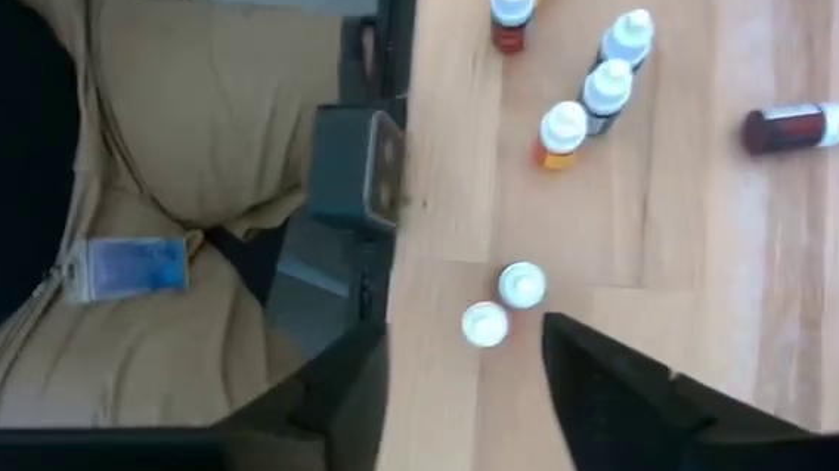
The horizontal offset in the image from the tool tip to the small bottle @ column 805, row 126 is 14 centimeters right.
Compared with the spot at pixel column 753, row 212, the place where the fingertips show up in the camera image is lower.
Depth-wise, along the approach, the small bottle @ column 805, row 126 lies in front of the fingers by 10 centimeters.
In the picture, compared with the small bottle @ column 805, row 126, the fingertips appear lower.
